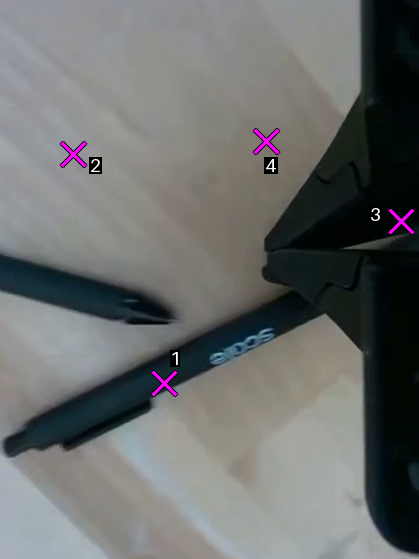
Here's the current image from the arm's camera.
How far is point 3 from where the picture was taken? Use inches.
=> 3.0
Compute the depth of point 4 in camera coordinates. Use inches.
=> 3.6
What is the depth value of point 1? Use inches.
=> 3.6
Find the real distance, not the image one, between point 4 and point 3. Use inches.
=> 1.4
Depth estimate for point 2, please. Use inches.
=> 3.4
